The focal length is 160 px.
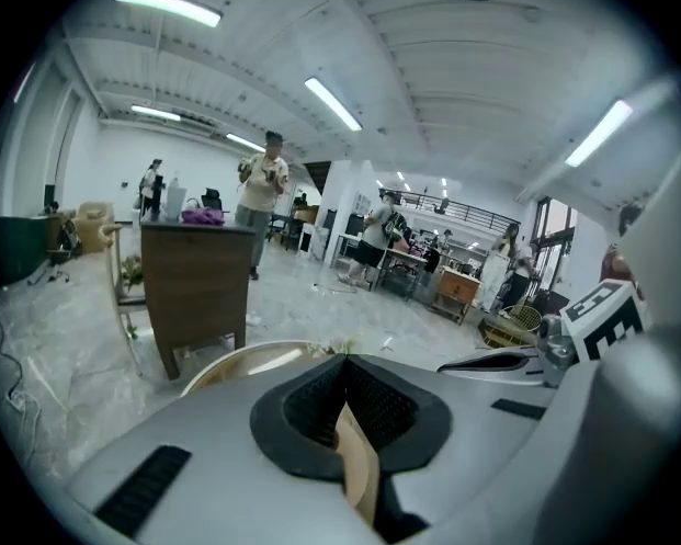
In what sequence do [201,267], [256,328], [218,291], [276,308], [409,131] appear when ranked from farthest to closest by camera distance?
[409,131]
[276,308]
[256,328]
[218,291]
[201,267]

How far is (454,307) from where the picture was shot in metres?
2.587

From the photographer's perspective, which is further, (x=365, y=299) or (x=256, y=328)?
(x=365, y=299)

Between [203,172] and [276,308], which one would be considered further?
[203,172]

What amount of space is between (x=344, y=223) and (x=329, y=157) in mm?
1917

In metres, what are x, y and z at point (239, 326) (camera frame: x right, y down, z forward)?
(-0.544, 0.288, 0.794)

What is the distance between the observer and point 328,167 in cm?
436.0

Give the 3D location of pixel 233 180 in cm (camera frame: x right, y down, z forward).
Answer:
(-324.5, -278.0, 414.8)

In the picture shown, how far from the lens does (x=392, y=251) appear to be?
291.4 centimetres

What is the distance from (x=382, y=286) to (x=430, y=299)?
0.975 m

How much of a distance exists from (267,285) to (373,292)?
5.711ft

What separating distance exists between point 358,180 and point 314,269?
231.8 centimetres

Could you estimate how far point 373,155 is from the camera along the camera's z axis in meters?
3.376

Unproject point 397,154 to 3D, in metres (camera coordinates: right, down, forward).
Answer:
(1.256, -2.652, 3.130)

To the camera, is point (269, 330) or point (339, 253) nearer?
point (269, 330)

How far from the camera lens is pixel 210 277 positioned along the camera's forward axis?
612 mm

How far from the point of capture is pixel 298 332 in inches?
49.84

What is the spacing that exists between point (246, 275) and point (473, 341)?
9.077 feet

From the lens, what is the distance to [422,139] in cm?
221.3

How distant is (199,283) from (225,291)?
0.432 ft

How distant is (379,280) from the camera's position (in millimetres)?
3296

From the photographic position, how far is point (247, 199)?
170.4cm

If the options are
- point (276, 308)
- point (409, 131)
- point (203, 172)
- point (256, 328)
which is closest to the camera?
point (256, 328)
